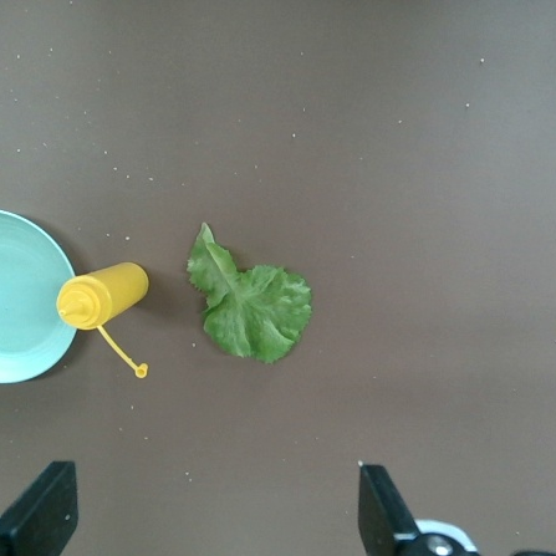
If the yellow squeeze bottle at (95, 297) should be pushed away from the green lettuce leaf, do the fingers go on its right or left side in the camera image? right
Suppose the yellow squeeze bottle at (95, 297) and the green lettuce leaf swapped spots. In the image, which side of the yellow squeeze bottle at (95, 297) would the green lettuce leaf then be on: right or left? left
